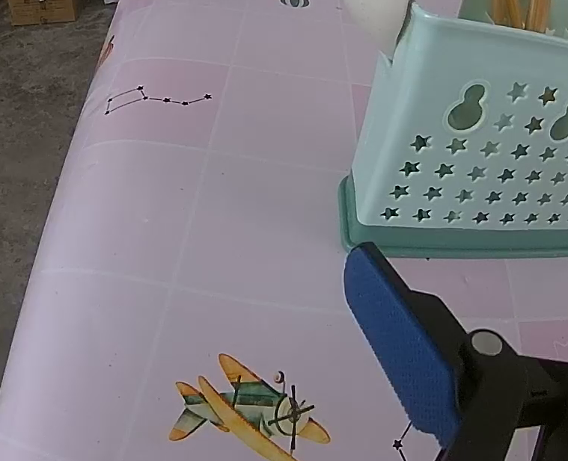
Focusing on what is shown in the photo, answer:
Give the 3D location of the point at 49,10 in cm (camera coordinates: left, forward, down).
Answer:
(70.6, 115.3, -66.4)

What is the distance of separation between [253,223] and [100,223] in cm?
8.7

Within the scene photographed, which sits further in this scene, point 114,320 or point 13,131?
point 13,131

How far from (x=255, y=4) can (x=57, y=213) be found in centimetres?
29.6

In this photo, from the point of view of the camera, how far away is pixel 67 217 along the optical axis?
25.2 cm

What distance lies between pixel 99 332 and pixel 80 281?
32mm

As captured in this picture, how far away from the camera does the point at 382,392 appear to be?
214mm

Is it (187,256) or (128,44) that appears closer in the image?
(187,256)

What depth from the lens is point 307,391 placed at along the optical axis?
20.9 cm

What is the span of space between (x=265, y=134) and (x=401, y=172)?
0.124 meters

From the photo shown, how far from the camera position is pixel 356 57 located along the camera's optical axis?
382 millimetres

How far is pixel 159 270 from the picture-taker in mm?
237

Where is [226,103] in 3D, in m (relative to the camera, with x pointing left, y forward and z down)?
(0.041, 0.323, -0.092)

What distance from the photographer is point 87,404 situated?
188 millimetres

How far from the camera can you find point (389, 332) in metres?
0.096

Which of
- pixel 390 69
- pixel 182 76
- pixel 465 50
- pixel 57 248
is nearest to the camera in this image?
pixel 465 50

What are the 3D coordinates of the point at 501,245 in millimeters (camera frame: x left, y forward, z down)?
(-136, 263, 16)

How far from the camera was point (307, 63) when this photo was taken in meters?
0.367

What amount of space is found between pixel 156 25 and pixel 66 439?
0.354m

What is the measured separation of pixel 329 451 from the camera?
19.3cm

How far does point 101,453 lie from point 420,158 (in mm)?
192

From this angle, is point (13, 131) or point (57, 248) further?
point (13, 131)

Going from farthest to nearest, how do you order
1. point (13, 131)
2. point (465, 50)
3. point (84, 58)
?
point (84, 58) → point (13, 131) → point (465, 50)
